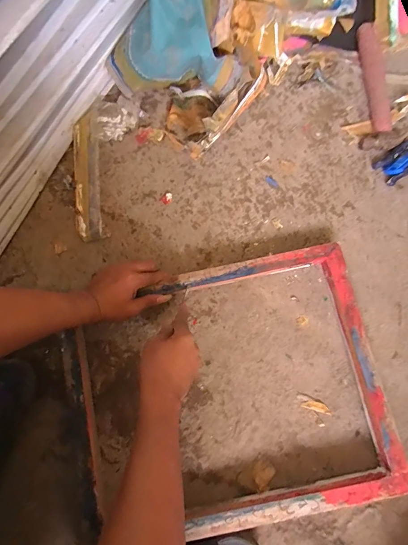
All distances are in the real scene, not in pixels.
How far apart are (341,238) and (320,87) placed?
1.007 feet

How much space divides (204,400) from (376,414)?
0.898 feet

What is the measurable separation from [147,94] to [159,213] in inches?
9.56

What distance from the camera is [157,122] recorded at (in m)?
0.652

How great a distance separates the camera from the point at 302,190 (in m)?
0.619

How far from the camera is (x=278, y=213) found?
61.5cm

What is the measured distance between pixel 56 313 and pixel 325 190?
0.508 meters

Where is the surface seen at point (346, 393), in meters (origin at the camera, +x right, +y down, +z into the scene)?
(0.244, 0.206, 0.560)

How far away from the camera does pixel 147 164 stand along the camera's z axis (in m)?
0.637

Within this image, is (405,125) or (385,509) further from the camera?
(405,125)

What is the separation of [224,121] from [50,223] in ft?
1.212

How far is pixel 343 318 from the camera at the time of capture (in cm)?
54.9

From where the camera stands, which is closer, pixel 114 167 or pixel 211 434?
pixel 211 434

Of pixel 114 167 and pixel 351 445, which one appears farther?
pixel 114 167

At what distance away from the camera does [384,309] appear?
58.1 cm

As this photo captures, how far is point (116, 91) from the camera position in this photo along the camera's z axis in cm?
65.7

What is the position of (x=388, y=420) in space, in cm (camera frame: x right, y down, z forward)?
(28.5, 22.7, 50.5)

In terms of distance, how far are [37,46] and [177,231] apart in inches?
14.83

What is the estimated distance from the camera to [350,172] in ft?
2.048

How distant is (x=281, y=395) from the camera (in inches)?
21.99

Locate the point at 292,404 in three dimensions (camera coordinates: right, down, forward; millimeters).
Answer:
(151, 224, 556)
